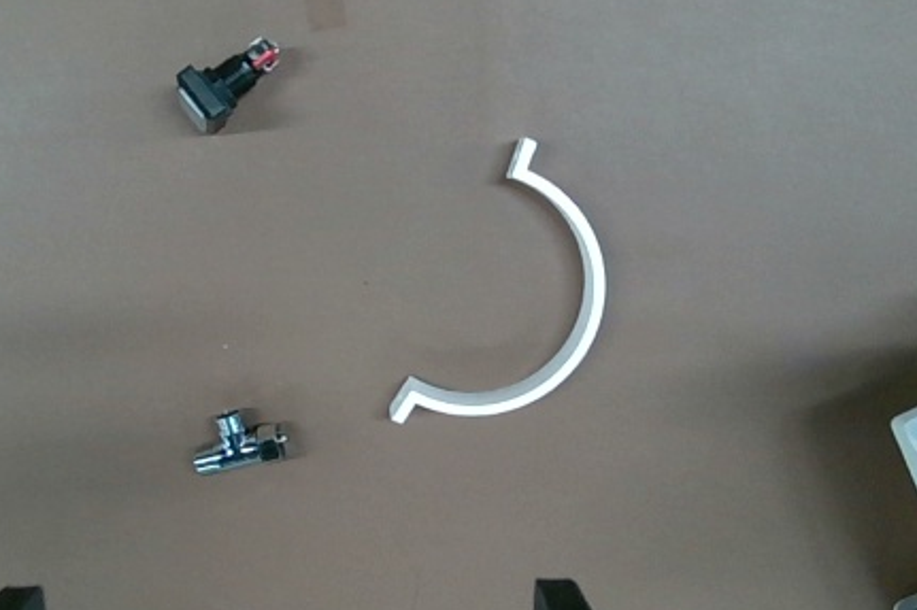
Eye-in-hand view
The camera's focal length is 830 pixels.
- L/R offset to the small metal fitting located at 239,449 from the tips (cm)?
- About 6.0 centimeters left, I think.
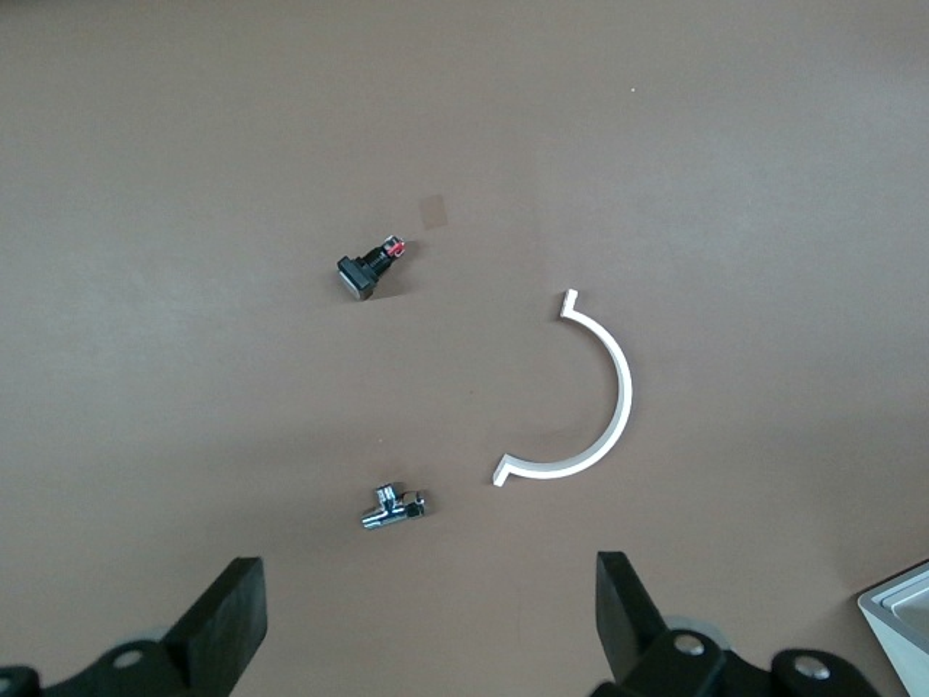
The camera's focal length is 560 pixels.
- L/R offset to the small metal fitting located at 395,507 from the tips (cm)?
- About 6.0 centimeters left, I think.
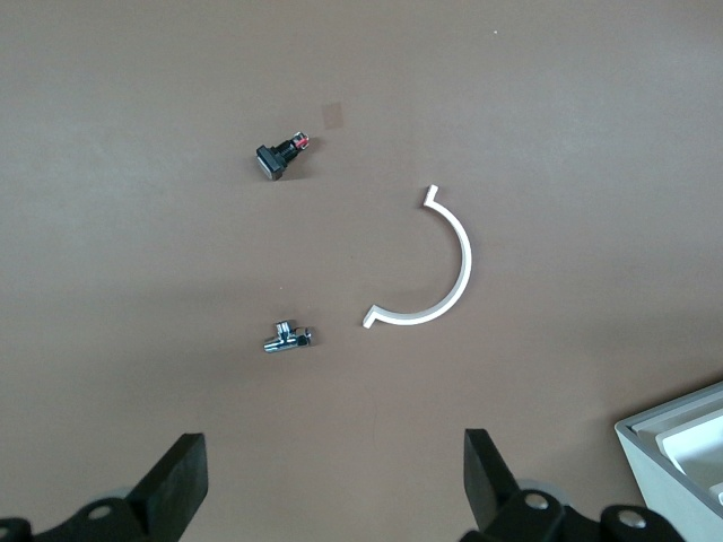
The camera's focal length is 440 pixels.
- L/R offset to the small metal fitting located at 287,339 from the tips (cm)?
- About 9.0 centimeters left, I think.
